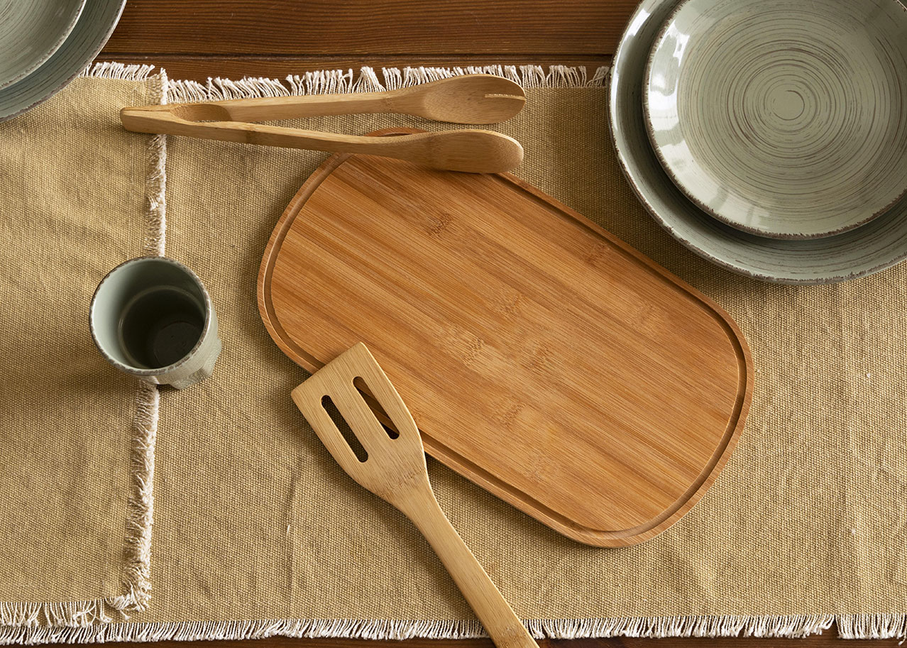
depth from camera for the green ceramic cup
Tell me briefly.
It's roughly 74.4 centimetres from the lens.
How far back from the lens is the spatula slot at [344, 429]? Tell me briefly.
Depth: 75.9 centimetres.
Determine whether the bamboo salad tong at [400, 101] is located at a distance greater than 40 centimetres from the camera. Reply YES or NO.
YES
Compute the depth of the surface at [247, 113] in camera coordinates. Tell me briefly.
Around 75.4 centimetres.
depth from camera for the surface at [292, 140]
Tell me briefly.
75.2 centimetres, roughly.
